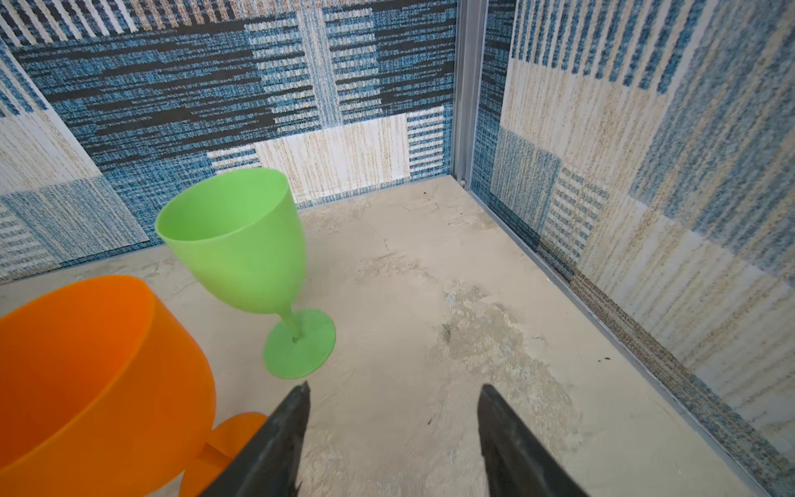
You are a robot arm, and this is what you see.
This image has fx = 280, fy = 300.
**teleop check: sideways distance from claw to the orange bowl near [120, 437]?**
102 millimetres to the left

